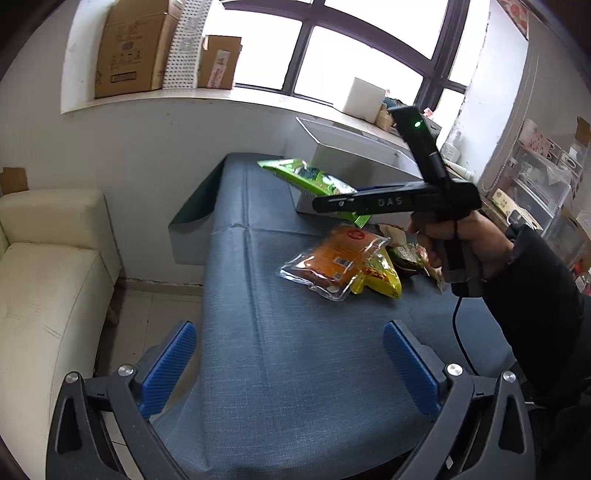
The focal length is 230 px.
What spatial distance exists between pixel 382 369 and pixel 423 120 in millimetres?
247

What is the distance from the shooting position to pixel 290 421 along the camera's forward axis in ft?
0.487

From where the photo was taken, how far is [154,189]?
0.521 meters

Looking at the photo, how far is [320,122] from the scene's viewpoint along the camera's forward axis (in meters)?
0.484

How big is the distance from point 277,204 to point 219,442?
335 mm

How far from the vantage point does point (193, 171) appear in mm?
514

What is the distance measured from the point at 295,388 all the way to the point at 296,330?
2.31 inches

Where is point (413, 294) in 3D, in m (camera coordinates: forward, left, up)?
(0.297, -0.180, -0.057)

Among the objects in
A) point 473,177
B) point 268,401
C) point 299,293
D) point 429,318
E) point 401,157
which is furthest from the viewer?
point 473,177

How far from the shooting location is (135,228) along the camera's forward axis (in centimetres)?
59.2

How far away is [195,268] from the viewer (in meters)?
0.763

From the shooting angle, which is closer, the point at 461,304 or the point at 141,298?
the point at 461,304

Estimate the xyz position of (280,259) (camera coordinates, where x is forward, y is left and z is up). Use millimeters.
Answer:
(279, 13, -4)

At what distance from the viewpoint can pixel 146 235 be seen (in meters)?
0.620

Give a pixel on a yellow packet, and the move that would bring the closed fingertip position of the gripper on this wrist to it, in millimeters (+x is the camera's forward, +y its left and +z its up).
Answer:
[381, 277], offset (136, -111, 8)

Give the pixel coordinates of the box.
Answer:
(351,147)

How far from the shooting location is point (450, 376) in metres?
0.061

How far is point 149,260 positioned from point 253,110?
0.607 m

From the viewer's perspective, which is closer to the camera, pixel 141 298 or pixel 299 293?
pixel 299 293

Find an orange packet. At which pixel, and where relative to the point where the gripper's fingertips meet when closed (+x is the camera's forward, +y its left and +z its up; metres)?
(328,258), offset (0.135, -0.044, 0.032)
